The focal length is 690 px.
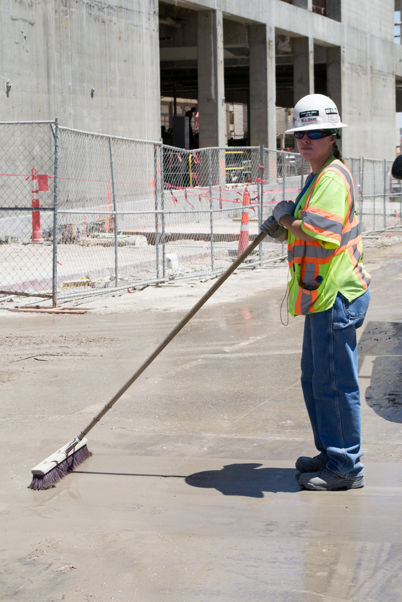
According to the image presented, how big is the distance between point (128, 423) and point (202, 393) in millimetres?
811

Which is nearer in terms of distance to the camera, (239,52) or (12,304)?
(12,304)

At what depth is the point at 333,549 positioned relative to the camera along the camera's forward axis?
2.85m

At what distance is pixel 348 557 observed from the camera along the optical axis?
2789mm

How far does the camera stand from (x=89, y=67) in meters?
17.4

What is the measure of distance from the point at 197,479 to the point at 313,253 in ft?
4.42

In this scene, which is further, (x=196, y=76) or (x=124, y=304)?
(x=196, y=76)

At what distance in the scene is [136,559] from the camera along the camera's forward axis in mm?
2838

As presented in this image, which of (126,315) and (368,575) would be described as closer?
(368,575)

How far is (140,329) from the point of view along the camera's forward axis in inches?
304

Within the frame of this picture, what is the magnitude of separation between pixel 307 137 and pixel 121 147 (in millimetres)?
15525

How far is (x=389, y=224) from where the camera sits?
75.5ft

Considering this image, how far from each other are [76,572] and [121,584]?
0.22 m

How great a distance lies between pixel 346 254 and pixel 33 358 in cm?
396

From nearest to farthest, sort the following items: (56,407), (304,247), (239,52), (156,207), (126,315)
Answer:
(304,247), (56,407), (126,315), (156,207), (239,52)

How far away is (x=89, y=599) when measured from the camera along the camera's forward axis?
2.57m

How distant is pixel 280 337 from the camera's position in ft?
23.5

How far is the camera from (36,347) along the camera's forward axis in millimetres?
6988

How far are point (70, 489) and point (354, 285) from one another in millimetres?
1800

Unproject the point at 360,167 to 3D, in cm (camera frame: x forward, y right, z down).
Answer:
(2148, 495, -414)

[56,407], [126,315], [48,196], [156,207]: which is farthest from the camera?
[48,196]

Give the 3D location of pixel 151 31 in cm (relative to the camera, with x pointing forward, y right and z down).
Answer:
(1961, -140, -763)

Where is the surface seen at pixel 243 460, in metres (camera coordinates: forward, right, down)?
(3.96, 0.24, 0.91)
